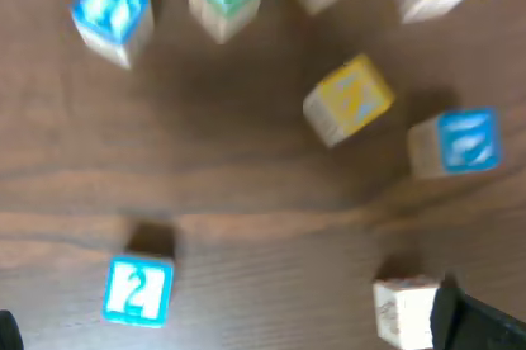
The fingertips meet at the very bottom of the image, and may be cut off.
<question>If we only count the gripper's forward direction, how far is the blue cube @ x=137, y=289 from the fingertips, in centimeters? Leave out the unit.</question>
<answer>8.8</answer>
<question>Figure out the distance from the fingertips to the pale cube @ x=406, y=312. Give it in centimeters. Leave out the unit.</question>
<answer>15.0</answer>
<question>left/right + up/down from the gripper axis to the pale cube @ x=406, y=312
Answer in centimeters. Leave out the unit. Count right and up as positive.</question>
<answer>9.5, -7.1</answer>
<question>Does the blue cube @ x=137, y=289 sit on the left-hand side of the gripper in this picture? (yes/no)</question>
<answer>Yes.</answer>
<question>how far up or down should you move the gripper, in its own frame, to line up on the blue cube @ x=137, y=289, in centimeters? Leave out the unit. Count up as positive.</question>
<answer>-5.5</answer>
